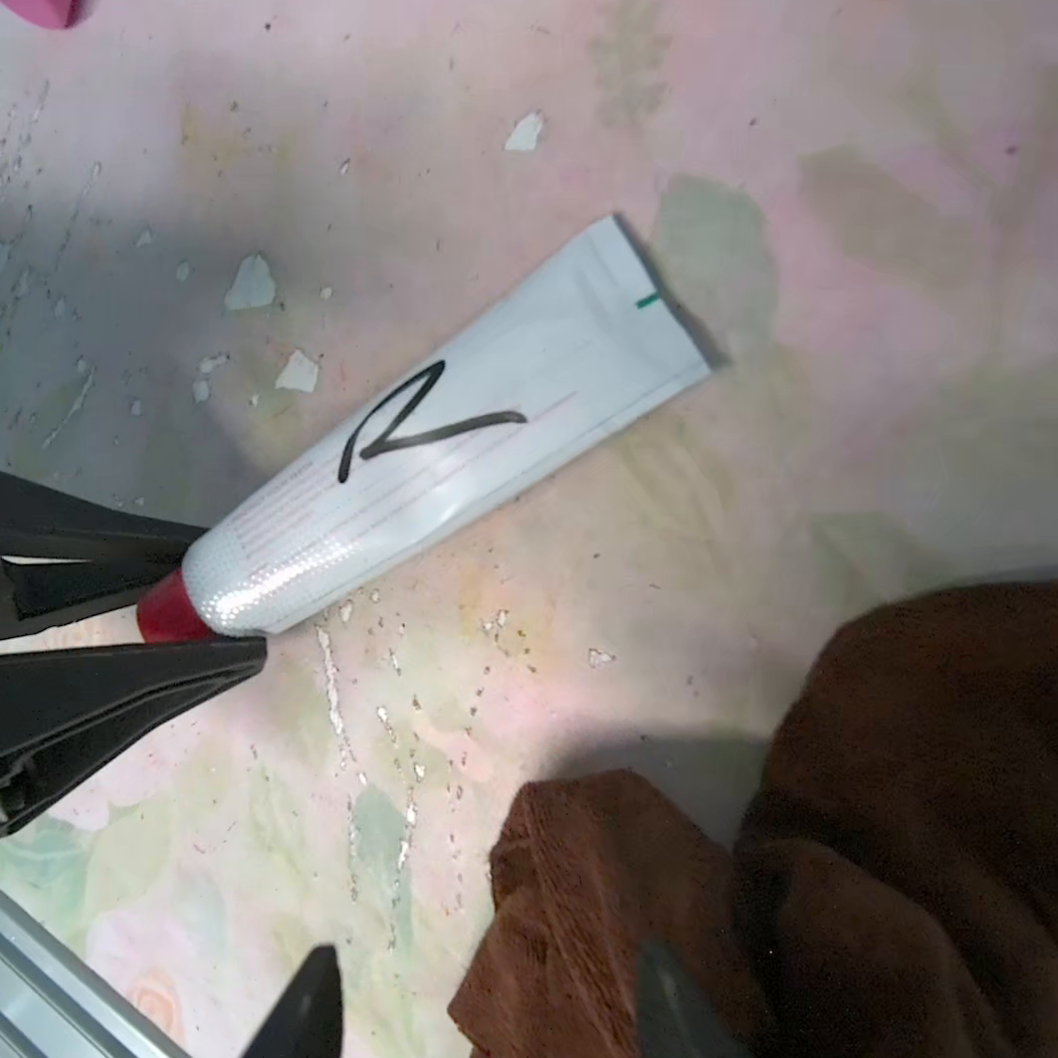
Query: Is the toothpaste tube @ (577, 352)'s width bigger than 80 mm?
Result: no
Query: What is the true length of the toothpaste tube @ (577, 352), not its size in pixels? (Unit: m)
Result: ~0.172 m
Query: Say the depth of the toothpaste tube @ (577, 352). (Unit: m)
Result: ~0.179 m
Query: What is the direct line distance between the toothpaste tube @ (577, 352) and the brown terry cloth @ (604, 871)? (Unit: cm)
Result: ~12.0 cm
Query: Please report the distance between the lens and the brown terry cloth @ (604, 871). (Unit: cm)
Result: ~14.1 cm
